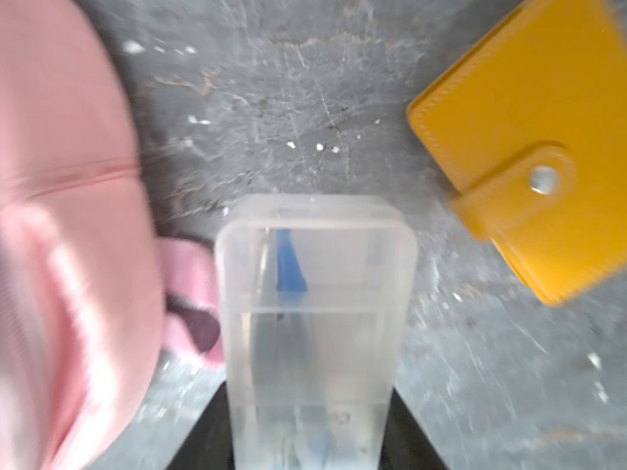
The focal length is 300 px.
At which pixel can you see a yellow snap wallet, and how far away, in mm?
[557,142], 121 mm

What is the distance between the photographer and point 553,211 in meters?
0.127

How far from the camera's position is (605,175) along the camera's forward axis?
0.406ft

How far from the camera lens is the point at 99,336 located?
10.1cm

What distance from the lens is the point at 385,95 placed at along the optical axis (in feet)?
0.437

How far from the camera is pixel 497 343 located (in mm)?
168

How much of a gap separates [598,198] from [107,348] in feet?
0.650

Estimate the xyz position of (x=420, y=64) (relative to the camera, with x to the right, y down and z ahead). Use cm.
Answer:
(4.7, -7.0, 13.0)

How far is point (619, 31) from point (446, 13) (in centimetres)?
6.1

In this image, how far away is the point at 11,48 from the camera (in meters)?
0.097

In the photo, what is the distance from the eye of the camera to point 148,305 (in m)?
0.120

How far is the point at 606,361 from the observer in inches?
6.69

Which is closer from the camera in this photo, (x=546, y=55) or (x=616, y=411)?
(x=546, y=55)

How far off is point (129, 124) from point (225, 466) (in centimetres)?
12.3

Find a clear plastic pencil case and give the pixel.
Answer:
[315, 303]

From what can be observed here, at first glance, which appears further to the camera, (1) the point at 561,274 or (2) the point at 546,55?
(1) the point at 561,274

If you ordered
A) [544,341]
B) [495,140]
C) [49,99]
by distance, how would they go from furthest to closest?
[544,341] > [495,140] > [49,99]

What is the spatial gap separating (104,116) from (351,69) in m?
0.103

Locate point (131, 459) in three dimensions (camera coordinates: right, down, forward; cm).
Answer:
(-12.0, 13.8, 19.8)
